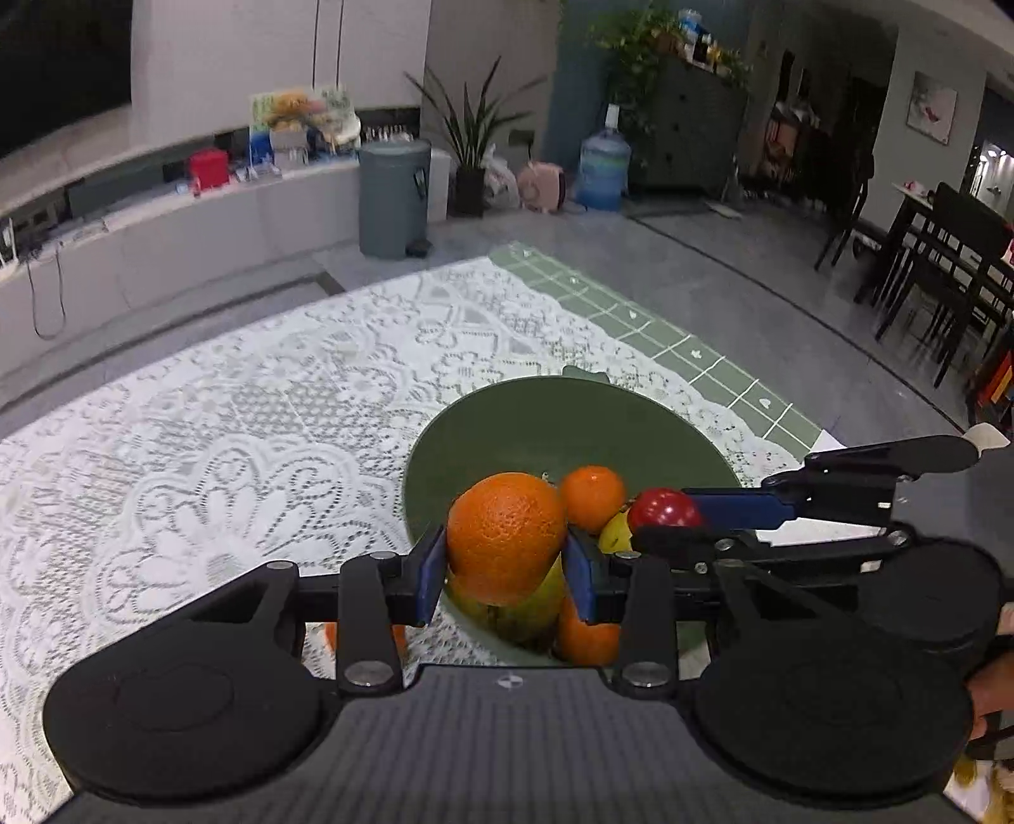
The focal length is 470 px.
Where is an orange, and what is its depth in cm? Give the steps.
Position in the image: (508, 525)
Endpoints: (506, 473), (506, 605)
Size in pixels = 605 - 473 = 132 px
Actual size ≈ 4.1 cm
Depth = focal length · actual size / size in pixels = 470 · 4.1 / 132 = 14.6 cm
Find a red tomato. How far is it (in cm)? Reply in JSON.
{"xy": [656, 508], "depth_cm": 18.7}
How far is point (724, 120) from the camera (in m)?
2.560
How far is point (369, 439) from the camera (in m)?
0.363
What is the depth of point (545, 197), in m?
2.073
